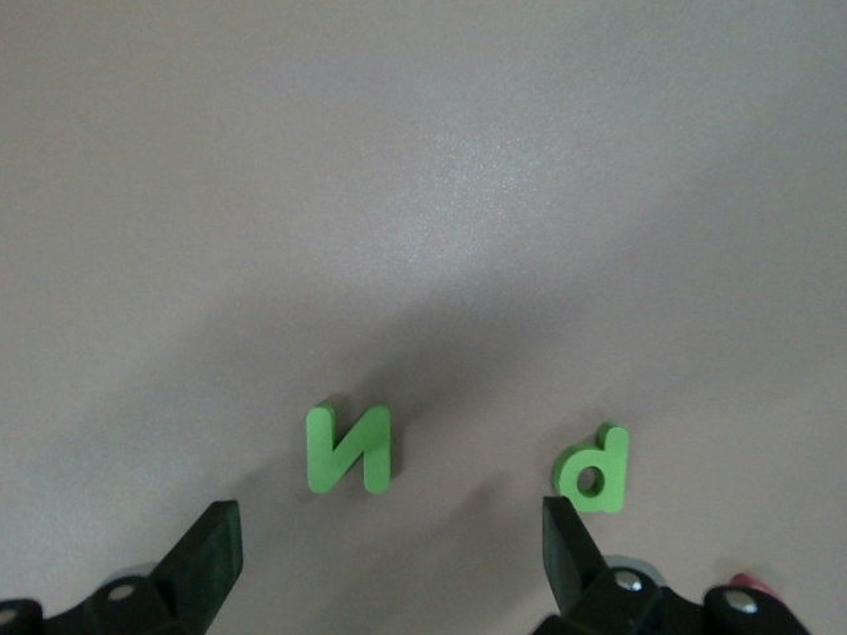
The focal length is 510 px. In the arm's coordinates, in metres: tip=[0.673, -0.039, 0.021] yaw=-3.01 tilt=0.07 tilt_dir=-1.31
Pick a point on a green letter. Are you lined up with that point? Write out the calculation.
Green letter: pixel (368, 439)
Spot straight below the gripper: (397, 475)
Gap right in the picture ≈ -0.010 m
Gap up in the picture ≈ 0.015 m
Picture right, in the arm's axes = (cos(yaw), sin(yaw)) = (cos(-3.01), sin(-3.01)) = (-0.991, -0.131)
Picture up, in the arm's axes = (-sin(yaw), cos(yaw)) = (0.131, -0.991)
Move = gap right × picture right + gap up × picture up = -0.010 × (-0.991, -0.131) + 0.015 × (0.131, -0.991) = (0.012, -0.014) m
Goal = tip + move = (0.673, -0.039) + (0.012, -0.014) = (0.685, -0.053) m
Distance to move = √(0.012² + (-0.014)²) = 0.018 m
Lined up (within 0.02 m)? 0.018 < 0.02, so yes
